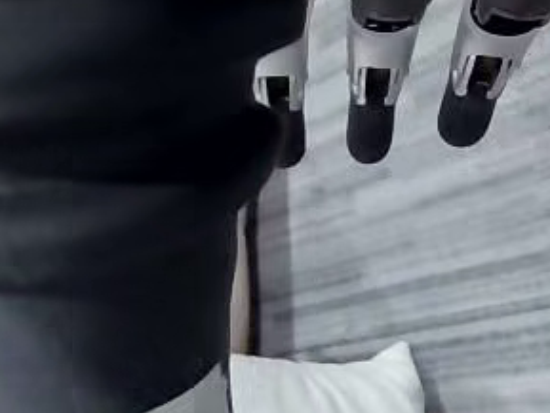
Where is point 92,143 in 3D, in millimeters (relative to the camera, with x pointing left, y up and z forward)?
(15, 5, 50)

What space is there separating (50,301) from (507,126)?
0.643m

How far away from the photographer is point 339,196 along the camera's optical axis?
2.441 ft

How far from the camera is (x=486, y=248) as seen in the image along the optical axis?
0.594 metres

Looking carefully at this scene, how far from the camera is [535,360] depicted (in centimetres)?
52.5

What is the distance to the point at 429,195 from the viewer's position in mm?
658

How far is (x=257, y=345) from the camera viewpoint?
2.475 ft

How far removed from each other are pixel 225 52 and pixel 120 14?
10mm

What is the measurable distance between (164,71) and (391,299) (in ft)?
2.038

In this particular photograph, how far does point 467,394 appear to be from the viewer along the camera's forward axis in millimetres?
551

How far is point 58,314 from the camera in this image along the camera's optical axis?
0.052 meters

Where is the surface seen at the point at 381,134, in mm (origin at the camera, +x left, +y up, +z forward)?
(-35, 24, 190)

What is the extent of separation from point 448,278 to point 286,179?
0.959ft

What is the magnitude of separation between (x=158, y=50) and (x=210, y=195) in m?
0.014

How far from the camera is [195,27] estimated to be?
0.051 metres

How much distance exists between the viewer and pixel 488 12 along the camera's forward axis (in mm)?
131

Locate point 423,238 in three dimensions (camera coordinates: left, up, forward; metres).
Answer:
(-0.169, -0.037, 0.643)

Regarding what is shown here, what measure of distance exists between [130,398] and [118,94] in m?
0.029
